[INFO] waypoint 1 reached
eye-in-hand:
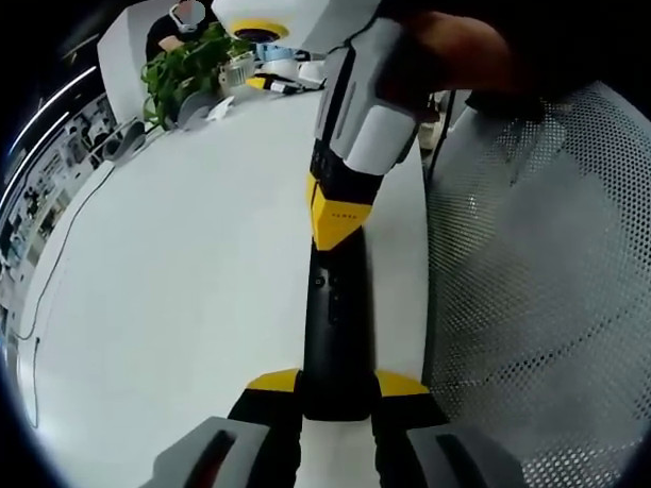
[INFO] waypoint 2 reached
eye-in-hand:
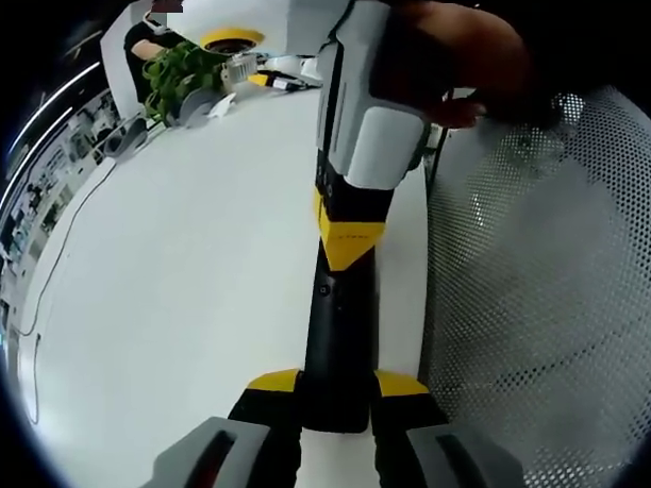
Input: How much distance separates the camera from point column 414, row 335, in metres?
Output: About 0.128 m.
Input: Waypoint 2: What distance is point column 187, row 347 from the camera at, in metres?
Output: About 0.132 m.
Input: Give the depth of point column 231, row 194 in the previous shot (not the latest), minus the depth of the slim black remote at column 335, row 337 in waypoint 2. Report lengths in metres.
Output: 0.111 m.
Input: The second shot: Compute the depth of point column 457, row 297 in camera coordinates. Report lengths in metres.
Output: About 0.128 m.
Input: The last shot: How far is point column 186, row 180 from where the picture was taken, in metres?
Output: About 0.261 m.
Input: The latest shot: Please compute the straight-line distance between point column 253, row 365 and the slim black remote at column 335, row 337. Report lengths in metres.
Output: About 0.058 m.
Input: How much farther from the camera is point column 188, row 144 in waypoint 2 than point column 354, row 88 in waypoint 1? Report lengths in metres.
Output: 0.275 m.
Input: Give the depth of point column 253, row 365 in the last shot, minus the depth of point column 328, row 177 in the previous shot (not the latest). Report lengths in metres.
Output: 0.028 m.
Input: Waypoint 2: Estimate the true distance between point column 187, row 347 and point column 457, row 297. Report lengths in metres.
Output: About 0.196 m.
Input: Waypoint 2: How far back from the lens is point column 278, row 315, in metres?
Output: About 0.145 m.
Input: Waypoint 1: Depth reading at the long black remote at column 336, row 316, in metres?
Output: About 0.129 m.
